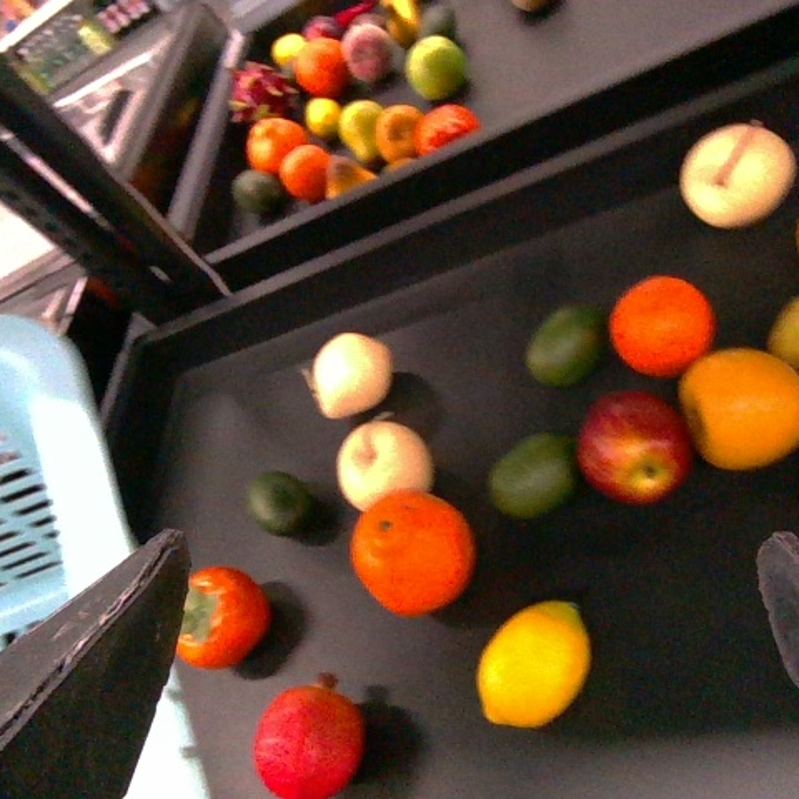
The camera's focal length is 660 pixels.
<question>Work out how far the persimmon is from the camera's viewpoint. I need it in mm. Format: JSON</question>
<answer>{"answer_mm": 570}</answer>
<question>Work out how far the black shelf deck is from the camera's viewpoint. I need it in mm. Format: JSON</question>
<answer>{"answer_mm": 425}</answer>
<question>Work out how far the pomegranate is from the camera's viewpoint. I need it in mm. Format: JSON</question>
<answer>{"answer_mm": 459}</answer>
<question>Work out how far the lemon is from the camera's viewpoint. I need it in mm. Format: JSON</question>
<answer>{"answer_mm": 429}</answer>
<question>Work out how far the red apple is from the camera's viewpoint. I need it in mm. Format: JSON</question>
<answer>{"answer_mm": 467}</answer>
<question>Would a 200 mm slot accommodate the red apple widthwise? Format: JSON</question>
<answer>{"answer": true}</answer>
<question>Taking depth into account, what's the distance between the black shelf deck located at (683, 699) and the red apple located at (633, 445), in mm? Format: JSON</question>
<answer>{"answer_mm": 169}</answer>
